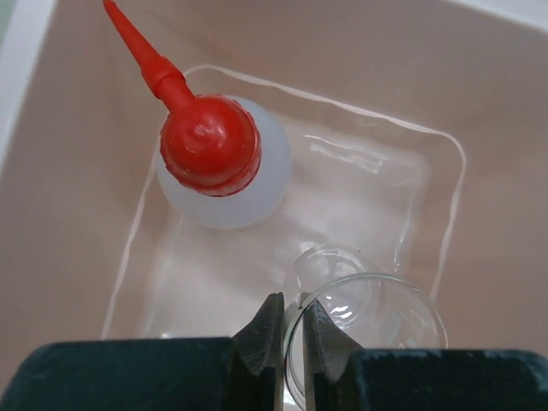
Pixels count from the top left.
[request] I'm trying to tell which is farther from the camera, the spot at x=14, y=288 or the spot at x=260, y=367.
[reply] the spot at x=14, y=288
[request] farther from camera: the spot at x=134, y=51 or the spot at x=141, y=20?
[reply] the spot at x=141, y=20
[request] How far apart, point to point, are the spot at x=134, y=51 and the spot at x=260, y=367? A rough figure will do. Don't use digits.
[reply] one hundred six millimetres
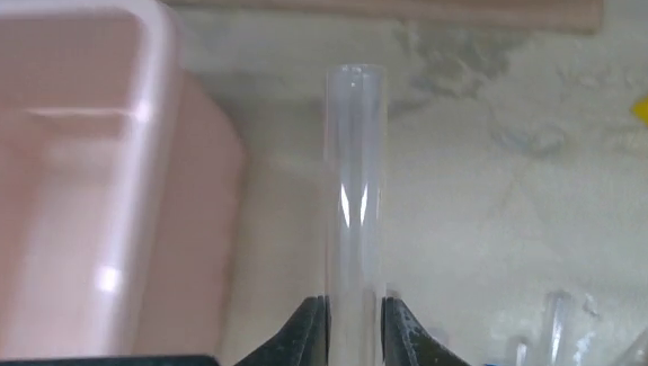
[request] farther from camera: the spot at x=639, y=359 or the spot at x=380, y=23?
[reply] the spot at x=380, y=23
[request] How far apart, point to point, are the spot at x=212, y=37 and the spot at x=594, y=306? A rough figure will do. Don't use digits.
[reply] three hundred thirty-four millimetres
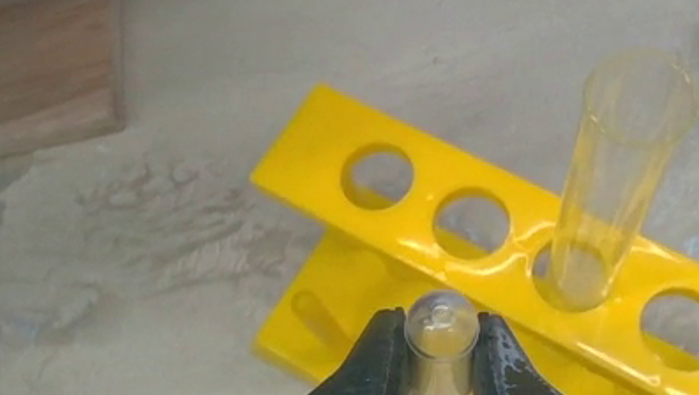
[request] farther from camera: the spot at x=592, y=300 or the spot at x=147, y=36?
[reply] the spot at x=147, y=36
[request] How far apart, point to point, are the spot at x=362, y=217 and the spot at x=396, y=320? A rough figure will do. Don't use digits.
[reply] eighty-eight millimetres
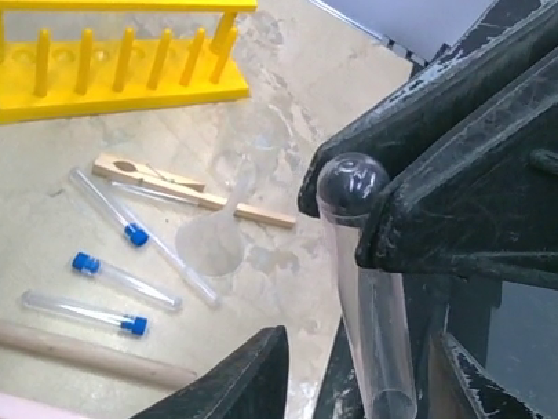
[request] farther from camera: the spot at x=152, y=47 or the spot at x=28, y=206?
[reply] the spot at x=152, y=47
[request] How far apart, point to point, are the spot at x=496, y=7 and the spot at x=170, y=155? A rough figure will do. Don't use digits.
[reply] four hundred seventy-one millimetres
